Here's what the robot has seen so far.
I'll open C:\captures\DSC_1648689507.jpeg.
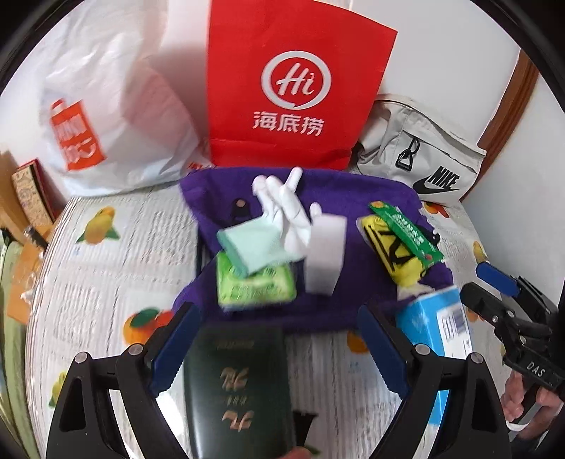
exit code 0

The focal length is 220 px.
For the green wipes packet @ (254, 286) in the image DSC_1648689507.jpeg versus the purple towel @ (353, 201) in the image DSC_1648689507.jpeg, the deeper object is the purple towel.
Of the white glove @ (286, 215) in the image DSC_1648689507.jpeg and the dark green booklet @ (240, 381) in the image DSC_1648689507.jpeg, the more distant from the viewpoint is the white glove.
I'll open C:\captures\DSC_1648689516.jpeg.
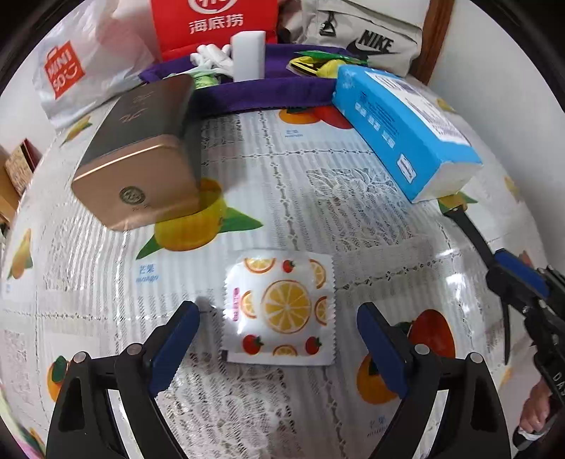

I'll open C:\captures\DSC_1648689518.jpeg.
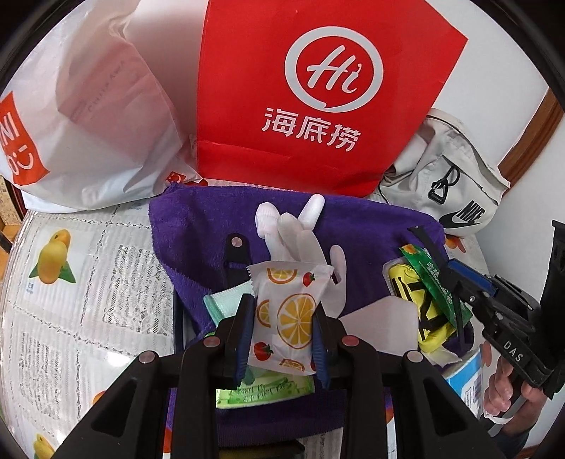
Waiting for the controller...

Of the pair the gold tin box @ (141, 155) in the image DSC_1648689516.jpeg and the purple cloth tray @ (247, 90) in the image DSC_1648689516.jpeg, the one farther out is the purple cloth tray.
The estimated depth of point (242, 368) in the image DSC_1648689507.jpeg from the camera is 133 mm.
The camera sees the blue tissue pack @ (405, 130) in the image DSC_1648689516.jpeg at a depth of 129 mm.
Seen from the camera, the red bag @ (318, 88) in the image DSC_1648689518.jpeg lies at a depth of 148 mm.
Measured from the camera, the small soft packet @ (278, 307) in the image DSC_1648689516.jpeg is 117 mm away.
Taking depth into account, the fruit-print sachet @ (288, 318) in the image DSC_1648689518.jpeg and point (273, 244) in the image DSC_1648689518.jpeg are 69 mm apart.
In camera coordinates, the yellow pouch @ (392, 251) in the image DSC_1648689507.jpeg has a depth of 252 mm.
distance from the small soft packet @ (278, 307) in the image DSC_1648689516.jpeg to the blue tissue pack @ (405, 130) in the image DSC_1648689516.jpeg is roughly 158 mm
